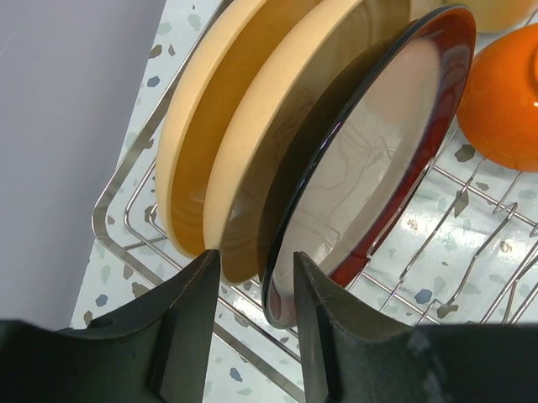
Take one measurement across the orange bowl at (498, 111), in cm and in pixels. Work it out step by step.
Physical span ≈ 9.3 cm
Opposite edges: (497, 40), (497, 163)
Span in the image = 163 − 40 = 123 px
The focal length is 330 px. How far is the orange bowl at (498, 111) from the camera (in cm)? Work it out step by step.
Distance = focal length × physical span ÷ span in the image = 330 × 9.3 ÷ 123 = 25.0 cm
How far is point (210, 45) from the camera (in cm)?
12.8
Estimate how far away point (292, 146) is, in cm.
12.7
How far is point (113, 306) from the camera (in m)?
0.349
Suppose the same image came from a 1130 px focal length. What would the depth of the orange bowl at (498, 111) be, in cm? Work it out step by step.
Distance = focal length × physical span ÷ span in the image = 1130 × 9.3 ÷ 123 = 85.4 cm
